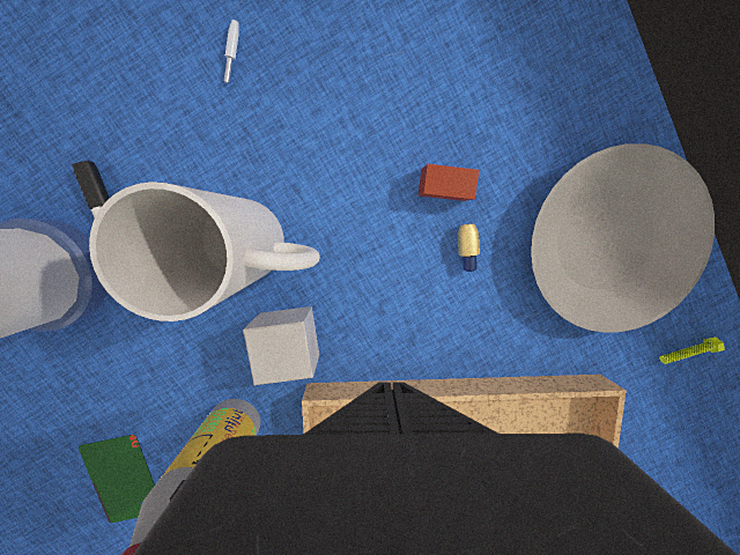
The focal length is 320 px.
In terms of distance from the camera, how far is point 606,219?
0.27 meters

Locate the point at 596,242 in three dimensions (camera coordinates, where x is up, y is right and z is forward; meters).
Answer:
(0.031, 0.196, 0.277)

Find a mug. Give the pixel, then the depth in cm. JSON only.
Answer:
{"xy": [185, 249], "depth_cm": 23.6}

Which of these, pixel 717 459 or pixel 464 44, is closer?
pixel 464 44

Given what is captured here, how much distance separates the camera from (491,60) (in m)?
0.25

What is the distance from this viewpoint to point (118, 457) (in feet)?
0.98

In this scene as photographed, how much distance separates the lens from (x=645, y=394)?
1.017ft

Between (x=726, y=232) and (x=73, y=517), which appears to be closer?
(x=73, y=517)

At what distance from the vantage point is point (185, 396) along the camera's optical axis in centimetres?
29.1

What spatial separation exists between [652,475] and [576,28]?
424 millimetres

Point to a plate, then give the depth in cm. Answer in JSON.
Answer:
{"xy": [622, 237], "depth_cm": 27.7}

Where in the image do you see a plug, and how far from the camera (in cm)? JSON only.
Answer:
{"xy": [468, 245], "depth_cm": 26.0}

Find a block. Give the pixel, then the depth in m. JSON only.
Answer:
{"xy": [282, 346], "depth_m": 0.239}

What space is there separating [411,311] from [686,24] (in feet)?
2.12

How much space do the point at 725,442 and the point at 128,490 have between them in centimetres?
58.9

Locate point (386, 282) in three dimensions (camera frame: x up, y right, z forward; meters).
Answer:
(-0.005, 0.015, 0.280)

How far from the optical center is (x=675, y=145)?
0.884 ft

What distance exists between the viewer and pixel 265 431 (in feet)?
0.98

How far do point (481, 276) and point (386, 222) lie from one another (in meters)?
0.10

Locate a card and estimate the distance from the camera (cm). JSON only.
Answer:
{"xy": [118, 475], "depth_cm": 30.1}

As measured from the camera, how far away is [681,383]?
309mm

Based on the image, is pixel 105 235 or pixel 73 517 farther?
pixel 73 517
